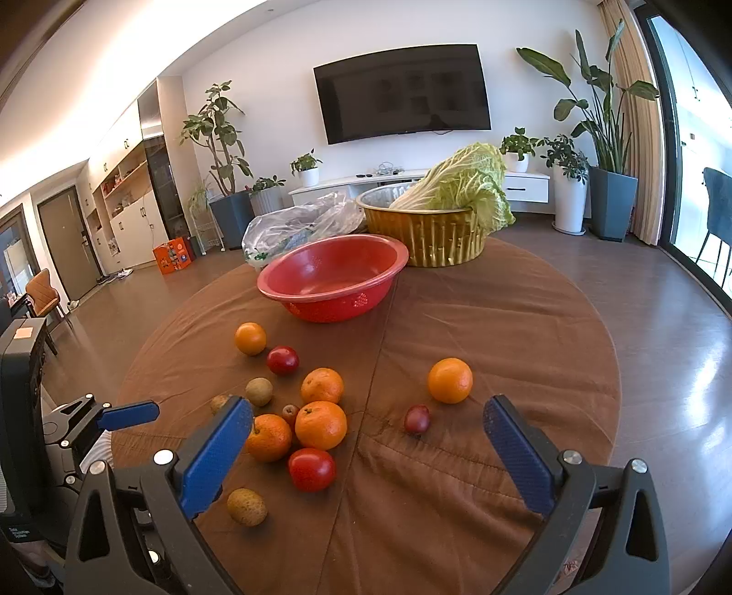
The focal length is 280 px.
[request] In this picture, how far from the camera is the small dark plum at (416, 418) in centimeters? Number only.
[reply] 19.0
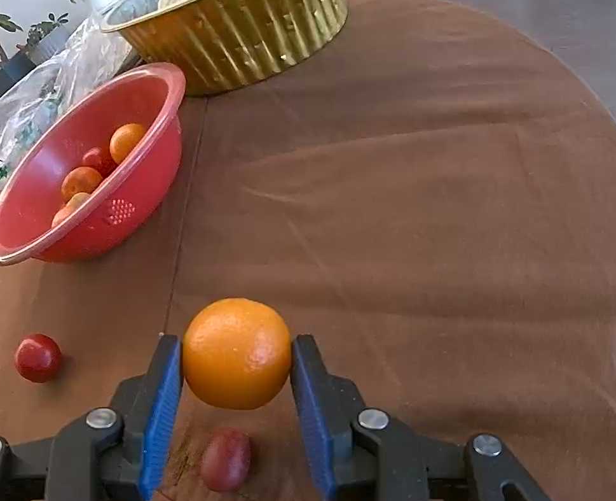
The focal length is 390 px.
[request] In this picture, how far from the camera is the spot at pixel (128, 459) in centimeters? Number only.
[reply] 6.5
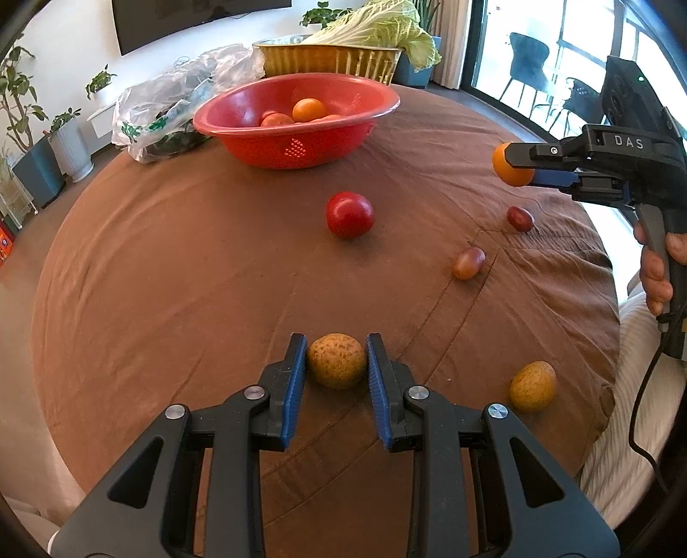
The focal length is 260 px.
[request] In this picture, how far from the camera is the orange at (507, 165) in centimeters? Number only.
[reply] 15.3
